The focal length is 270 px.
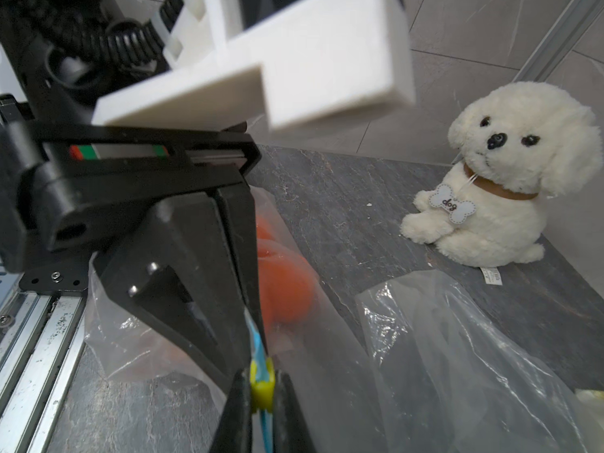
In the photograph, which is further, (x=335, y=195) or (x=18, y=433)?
(x=335, y=195)

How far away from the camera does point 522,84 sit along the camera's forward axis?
1.149 feet

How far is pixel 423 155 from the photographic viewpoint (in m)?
0.708

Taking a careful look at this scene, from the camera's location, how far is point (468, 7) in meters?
0.524

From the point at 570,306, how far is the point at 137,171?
576 mm

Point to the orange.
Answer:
(286, 287)

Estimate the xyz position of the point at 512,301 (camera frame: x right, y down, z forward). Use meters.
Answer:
(0.290, 0.098, 0.417)

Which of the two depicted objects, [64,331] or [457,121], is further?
[457,121]

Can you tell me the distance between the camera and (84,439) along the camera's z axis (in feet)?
0.645

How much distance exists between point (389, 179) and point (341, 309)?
308mm

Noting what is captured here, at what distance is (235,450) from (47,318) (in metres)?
0.307

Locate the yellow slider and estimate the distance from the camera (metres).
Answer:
(261, 387), 0.084 metres

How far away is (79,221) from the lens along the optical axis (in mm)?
71

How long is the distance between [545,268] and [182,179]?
0.583 meters

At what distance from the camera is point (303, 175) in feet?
1.642

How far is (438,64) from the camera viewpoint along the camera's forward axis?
22.69 inches

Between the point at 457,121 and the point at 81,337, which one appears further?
the point at 457,121

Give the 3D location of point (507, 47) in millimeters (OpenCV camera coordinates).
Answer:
(390, -319, 575)

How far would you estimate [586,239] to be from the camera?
0.510 meters
